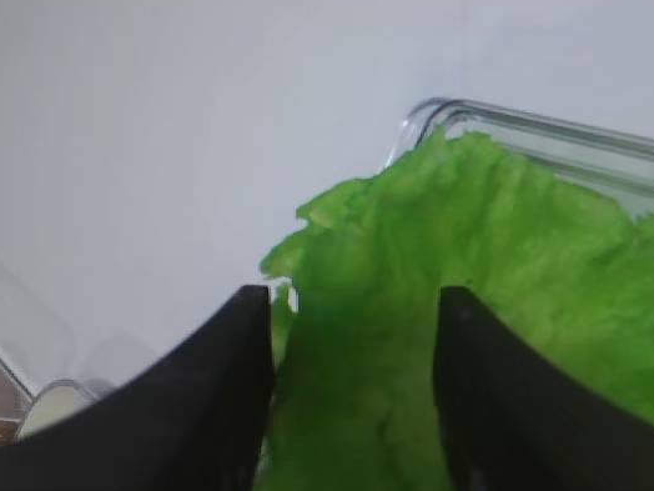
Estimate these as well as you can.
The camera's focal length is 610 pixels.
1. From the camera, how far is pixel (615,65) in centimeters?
about 19.5 cm
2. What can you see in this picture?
Two dark gripper fingers are in front of a bright green, ruffled leaf that looks like lettuce, lying in a clear container on a white surface.
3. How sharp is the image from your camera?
The image is rather soft and blurry, with little fine detail.
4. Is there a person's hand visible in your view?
No, there isn't.
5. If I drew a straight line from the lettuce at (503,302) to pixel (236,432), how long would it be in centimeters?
about 8.0 cm
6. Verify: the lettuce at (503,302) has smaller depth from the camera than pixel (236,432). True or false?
false
